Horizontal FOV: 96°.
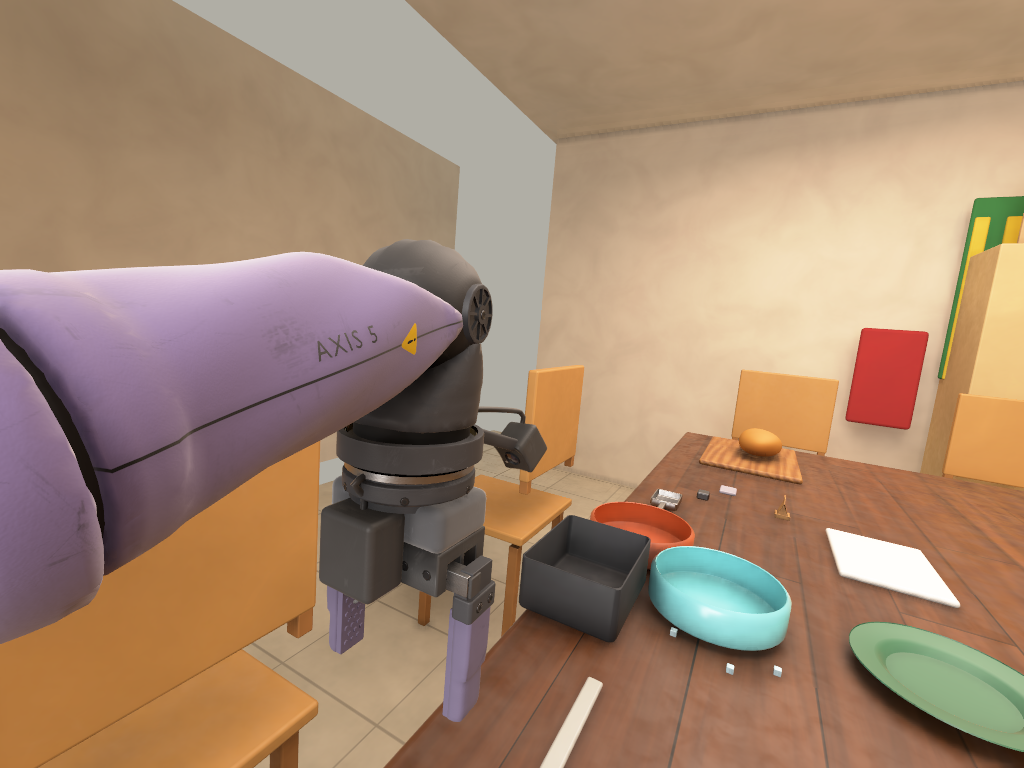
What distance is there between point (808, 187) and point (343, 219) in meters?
3.089

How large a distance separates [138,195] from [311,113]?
48.85 inches

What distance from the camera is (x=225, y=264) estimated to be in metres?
0.123

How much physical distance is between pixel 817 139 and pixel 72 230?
3.976 meters

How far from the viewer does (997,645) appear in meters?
0.644

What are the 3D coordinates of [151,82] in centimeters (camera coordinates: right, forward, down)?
(-176.9, 225.5, -147.9)

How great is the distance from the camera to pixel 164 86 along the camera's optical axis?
2.303m

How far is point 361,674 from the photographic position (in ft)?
4.858

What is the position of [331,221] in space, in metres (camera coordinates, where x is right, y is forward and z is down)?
(-1.279, 3.257, -1.152)

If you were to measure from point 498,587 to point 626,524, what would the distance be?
129.7 cm

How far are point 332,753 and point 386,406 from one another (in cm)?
145.8

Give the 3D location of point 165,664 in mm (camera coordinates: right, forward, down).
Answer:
(-431, 572, 349)

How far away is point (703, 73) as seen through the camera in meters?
2.526

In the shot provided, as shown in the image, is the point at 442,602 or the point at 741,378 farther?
the point at 741,378

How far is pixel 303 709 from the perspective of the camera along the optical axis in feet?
2.568

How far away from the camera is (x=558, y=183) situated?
3592 mm

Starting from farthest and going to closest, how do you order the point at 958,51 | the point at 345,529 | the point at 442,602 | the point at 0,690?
the point at 958,51 → the point at 442,602 → the point at 0,690 → the point at 345,529

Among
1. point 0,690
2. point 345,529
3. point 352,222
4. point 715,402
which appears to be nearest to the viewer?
point 345,529

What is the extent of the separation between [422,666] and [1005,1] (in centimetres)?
338.5

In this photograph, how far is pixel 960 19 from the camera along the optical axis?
1.965m

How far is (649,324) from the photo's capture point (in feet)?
10.954

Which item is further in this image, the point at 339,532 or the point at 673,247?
the point at 673,247

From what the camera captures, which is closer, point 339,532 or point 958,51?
point 339,532
